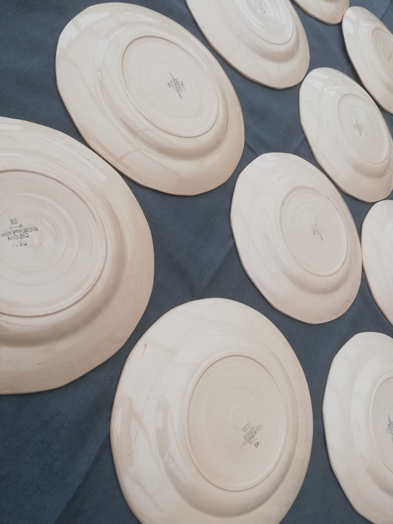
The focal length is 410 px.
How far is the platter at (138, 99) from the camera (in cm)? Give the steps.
Opposite edges: (151, 9), (151, 188)
True size ≈ 20.8 cm
Apparent size = 188 − 9 = 179 px
Depth = focal length × true size ÷ apparent size = 410 × 20.8 ÷ 179 = 47.6 cm
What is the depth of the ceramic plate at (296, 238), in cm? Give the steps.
Opposite edges: (297, 155), (297, 319)
True size ≈ 22.0 cm
Apparent size = 319 − 155 = 164 px
Depth = focal length × true size ÷ apparent size = 410 × 22.0 ÷ 164 = 55.0 cm
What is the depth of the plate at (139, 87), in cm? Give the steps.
Opposite edges: (149, 9), (149, 187)
True size ≈ 20.7 cm
Apparent size = 187 − 9 = 178 px
Depth = focal length × true size ÷ apparent size = 410 × 20.7 ÷ 178 = 47.7 cm
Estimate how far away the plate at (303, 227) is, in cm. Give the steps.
Opposite edges: (296, 155), (296, 318)
True size ≈ 21.8 cm
Apparent size = 318 − 155 = 163 px
Depth = focal length × true size ÷ apparent size = 410 × 21.8 ÷ 163 = 54.8 cm
